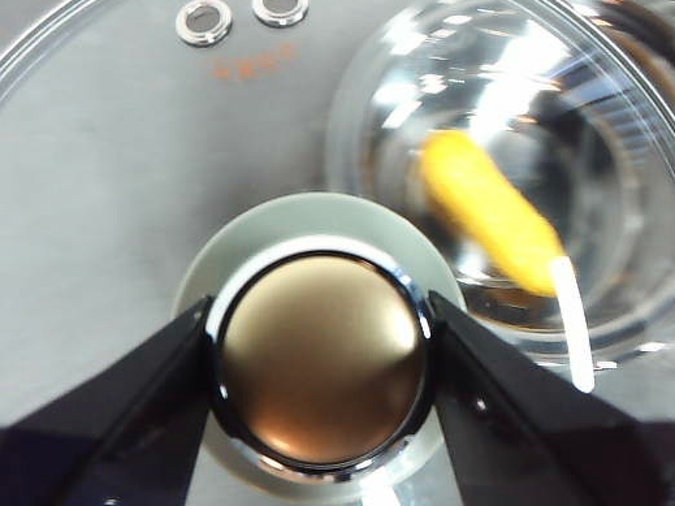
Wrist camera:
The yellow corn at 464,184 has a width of 0.043m.
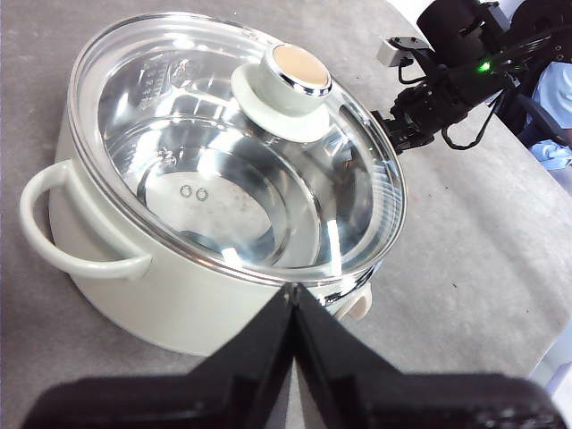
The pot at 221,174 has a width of 0.207m.
